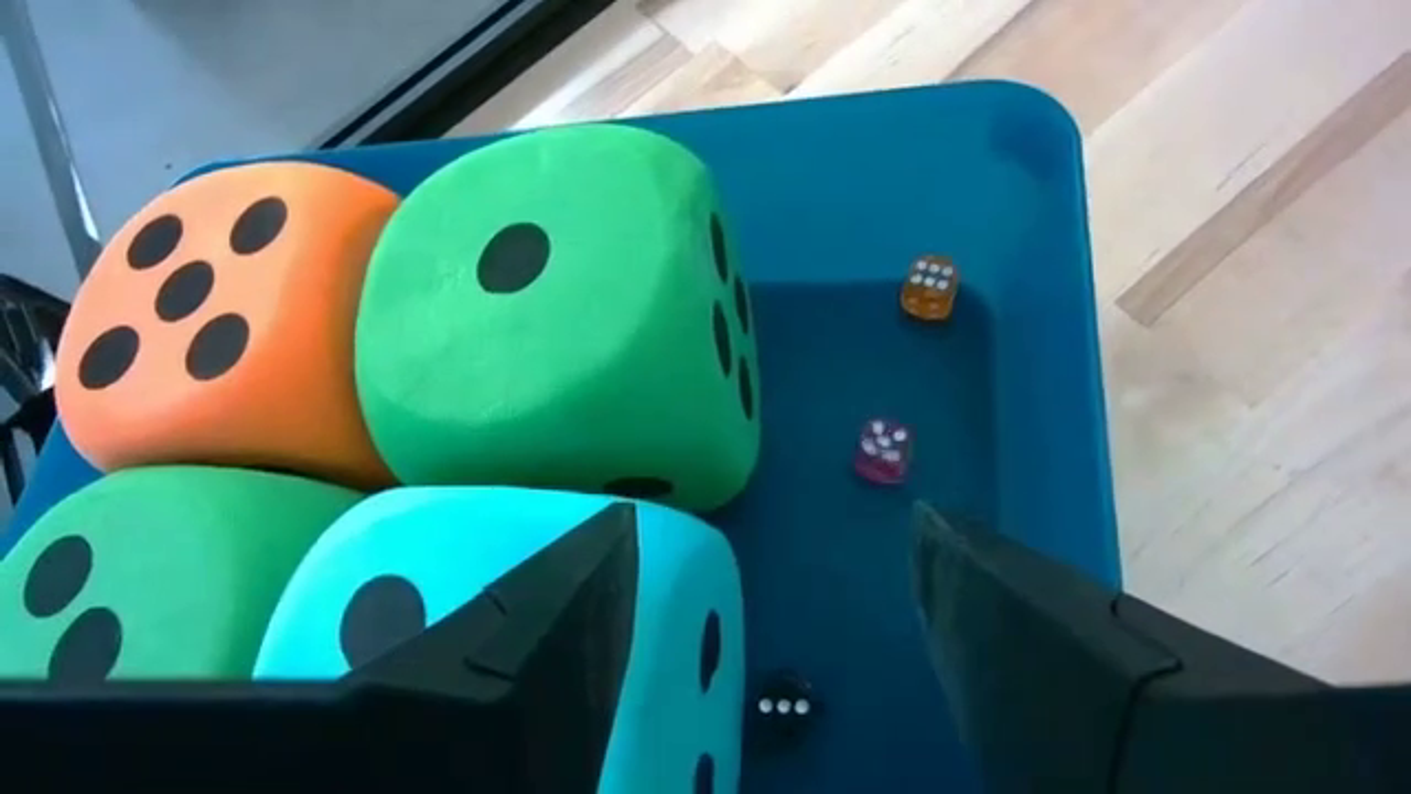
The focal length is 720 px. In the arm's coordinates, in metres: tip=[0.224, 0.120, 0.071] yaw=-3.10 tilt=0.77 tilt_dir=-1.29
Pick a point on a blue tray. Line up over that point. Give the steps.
Blue tray: pixel (1037, 265)
Where the gripper would land: (829, 599)
Offset right in the picture ≈ 0.058 m
Offset up in the picture ≈ 0.072 m
Picture right, in the arm's axes = (cos(yaw), sin(yaw)) = (cos(-3.10), sin(-3.10)) = (-0.999, -0.042)
Picture up, in the arm's axes = (-sin(yaw), cos(yaw)) = (0.042, -0.999)
Move = offset right × picture right + offset up × picture up = 0.058 × (-0.999, -0.042) + 0.072 × (0.042, -0.999) = (-0.055, -0.074) m
Target = tip + move = (0.224, 0.120) + (-0.055, -0.074) = (0.169, 0.046) m
Length of the move = √((-0.055)² + (-0.074)²) = 0.092 m
Already lined up (within 0.02 m)? 0.092 ≥ 0.02, so no
